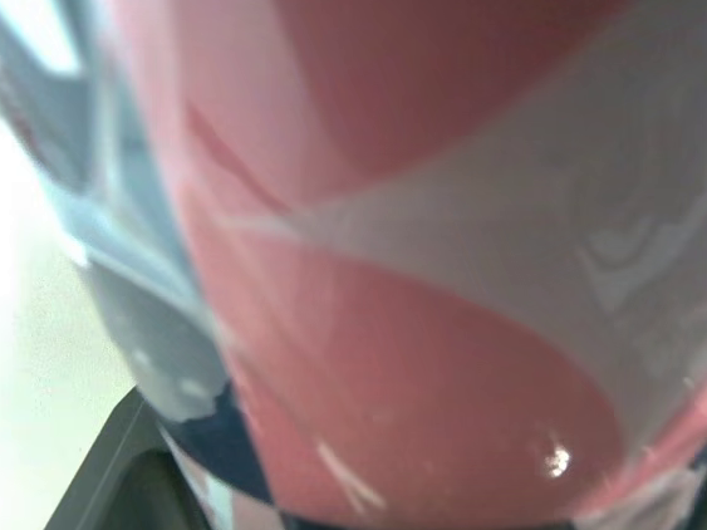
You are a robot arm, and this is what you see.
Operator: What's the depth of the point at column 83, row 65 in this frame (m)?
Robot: Roughly 0.07m.
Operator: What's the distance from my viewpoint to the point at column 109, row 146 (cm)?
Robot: Roughly 7cm from the viewpoint.
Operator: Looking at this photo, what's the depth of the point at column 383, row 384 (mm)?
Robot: Approximately 51mm.
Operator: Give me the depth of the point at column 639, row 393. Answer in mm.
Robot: Roughly 58mm from the viewpoint.
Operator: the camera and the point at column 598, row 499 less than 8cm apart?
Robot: Yes
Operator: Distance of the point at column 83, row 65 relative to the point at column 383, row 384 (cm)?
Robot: Roughly 6cm in a straight line.
